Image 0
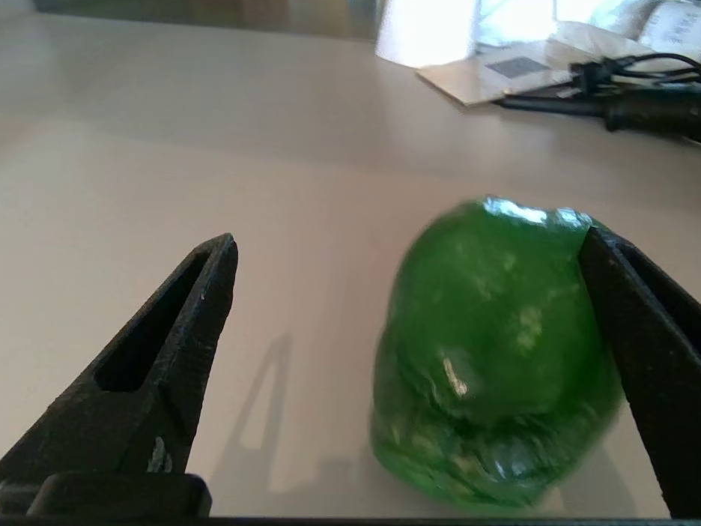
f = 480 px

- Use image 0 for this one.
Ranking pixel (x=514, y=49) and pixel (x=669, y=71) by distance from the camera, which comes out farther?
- pixel (x=514, y=49)
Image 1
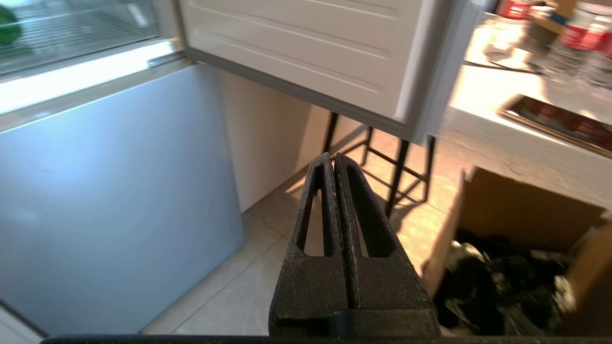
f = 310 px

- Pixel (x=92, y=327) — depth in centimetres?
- ~83.7 cm
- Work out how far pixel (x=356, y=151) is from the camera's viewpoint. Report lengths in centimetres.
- ~172.9 cm
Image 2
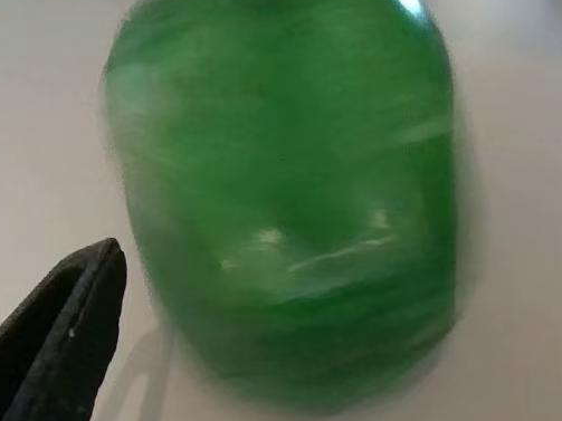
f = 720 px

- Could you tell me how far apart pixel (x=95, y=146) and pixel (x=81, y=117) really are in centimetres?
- ~1.5 cm
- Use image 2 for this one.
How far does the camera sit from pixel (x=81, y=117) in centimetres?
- ~25.9 cm
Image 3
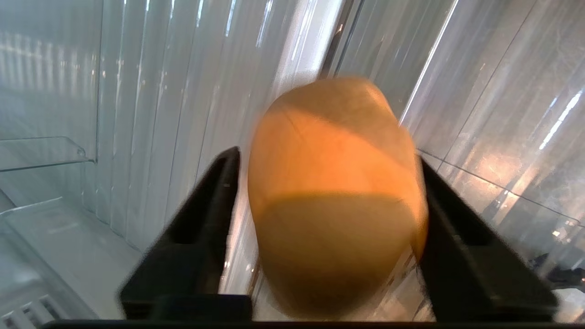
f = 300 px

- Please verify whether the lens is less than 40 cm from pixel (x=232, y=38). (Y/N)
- Y
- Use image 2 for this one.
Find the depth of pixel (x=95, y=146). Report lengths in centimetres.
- ~25.0 cm
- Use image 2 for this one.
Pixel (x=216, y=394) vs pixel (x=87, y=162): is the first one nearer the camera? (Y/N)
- Y
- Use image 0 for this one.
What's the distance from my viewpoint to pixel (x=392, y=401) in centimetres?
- ~12.0 cm
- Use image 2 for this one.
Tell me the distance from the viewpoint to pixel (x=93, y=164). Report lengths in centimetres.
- ~24.5 cm
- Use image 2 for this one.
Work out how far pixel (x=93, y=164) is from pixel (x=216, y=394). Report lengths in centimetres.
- ~9.6 cm
